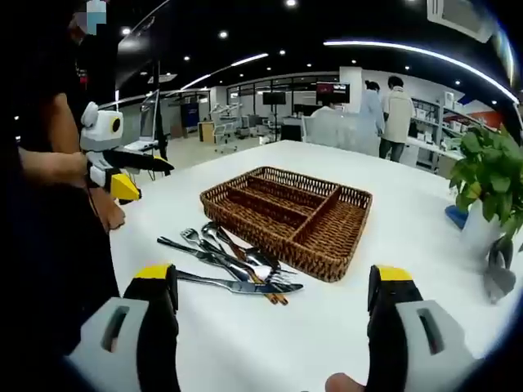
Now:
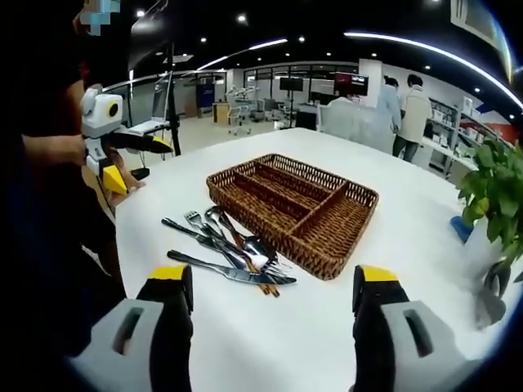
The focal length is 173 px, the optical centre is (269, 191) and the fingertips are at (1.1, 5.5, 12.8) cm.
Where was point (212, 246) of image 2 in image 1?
[212, 261]
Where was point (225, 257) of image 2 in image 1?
[227, 271]
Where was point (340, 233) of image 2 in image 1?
[339, 236]
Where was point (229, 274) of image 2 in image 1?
[233, 288]
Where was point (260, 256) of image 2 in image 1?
[263, 267]
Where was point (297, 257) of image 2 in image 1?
[300, 263]
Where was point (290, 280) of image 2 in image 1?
[296, 286]
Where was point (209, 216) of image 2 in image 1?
[206, 232]
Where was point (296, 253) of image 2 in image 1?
[298, 259]
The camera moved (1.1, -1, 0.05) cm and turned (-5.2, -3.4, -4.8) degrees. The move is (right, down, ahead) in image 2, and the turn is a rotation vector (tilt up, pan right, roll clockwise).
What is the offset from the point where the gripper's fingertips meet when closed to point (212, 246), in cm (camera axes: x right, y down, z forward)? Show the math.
In image 1: (212, 261)
Lens distortion: small
Without the rotation = (212, 261) rotated by (5.2, 3.4, 4.8) degrees = (220, 238)
Parallax in x = 220 - 212 = 8 px, too small to triangulate
Depth by eye ~ 29.0 cm
Right of the camera ~ -10.3 cm
Down from the camera ~ 9.9 cm
From the fingertips = (right, down, depth) - fingertips = (-10.3, 9.9, 29.0) - (1.1, 5.5, 12.8) = (-11.4, 4.4, 16.2) cm
Would closing now pinch that exact spot? no
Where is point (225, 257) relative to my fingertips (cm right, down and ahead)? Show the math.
In image 1: (227, 271)
Lens distortion: small
Without the rotation = (227, 271) rotated by (5.2, 3.4, 4.8) degrees = (233, 249)
Parallax in x = 233 - 225 = 8 px, too small to triangulate
Depth by eye ~ 27.6 cm
Right of the camera ~ -7.7 cm
Down from the camera ~ 11.4 cm
From the fingertips = (right, down, depth) - fingertips = (-7.7, 11.4, 27.6) - (1.1, 5.5, 12.8) = (-8.8, 5.9, 14.8) cm
Would closing now pinch that exact spot? no
